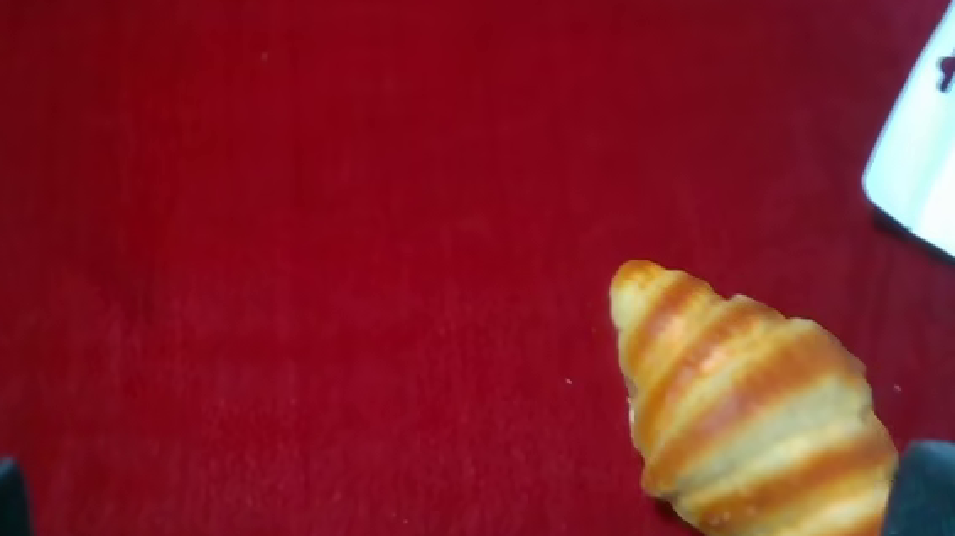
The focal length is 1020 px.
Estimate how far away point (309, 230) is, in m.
0.410
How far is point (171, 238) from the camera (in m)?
0.410
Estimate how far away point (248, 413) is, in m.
0.381
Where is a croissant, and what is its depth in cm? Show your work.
Position in the image: (753, 434)
Endpoints: (705, 534), (837, 341)
Size in the image = sqrt((837 - 705)^2 + (534 - 341)^2) = 234 px
Physical size ≈ 7.8 cm
Distance = focal length * physical size / size in the image = 1020 * 7.8 / 234 = 34.0 cm
